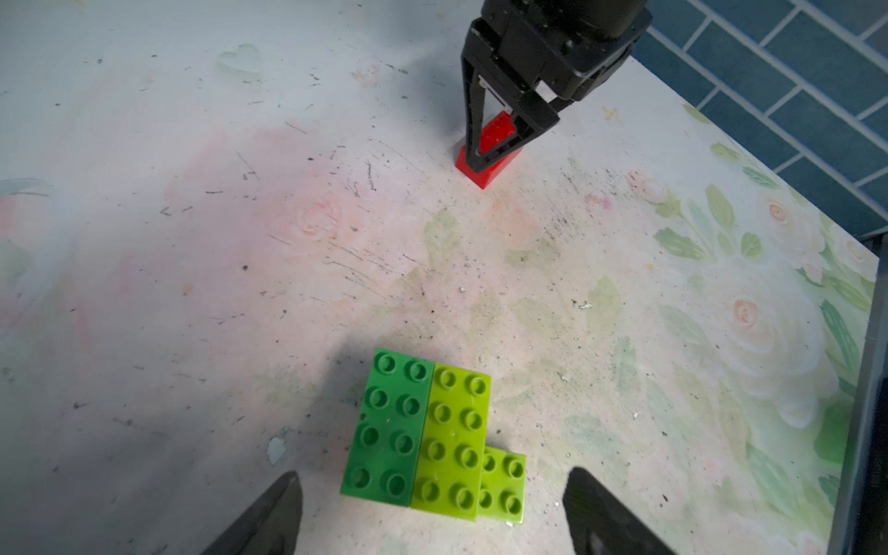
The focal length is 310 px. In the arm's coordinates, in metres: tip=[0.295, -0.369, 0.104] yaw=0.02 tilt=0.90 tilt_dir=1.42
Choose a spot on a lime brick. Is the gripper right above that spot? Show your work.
Lime brick: at (451, 452)
Going straight down, the gripper lands at: (409, 463)
Gap right in the image ≈ 0.020 m
Gap up in the image ≈ 0.005 m
Image right, in the arm's axes = (cos(yaw), sin(yaw)) = (cos(0.02), sin(0.02)) = (1.000, 0.020)
Image up, in the arm's axes = (-sin(yaw), cos(yaw)) = (-0.020, 1.000)
Move = gap right · image right + gap up · image up = 0.020 · (1.000, 0.020) + 0.005 · (-0.020, 1.000) = (0.020, 0.005) m
Target = tip + move = (0.295, -0.369) + (0.020, 0.005) = (0.315, -0.364) m
Distance to move = √(0.020² + 0.005²) = 0.021 m
Lined up (within 0.02 m)? 0.021 ≥ 0.02, so no
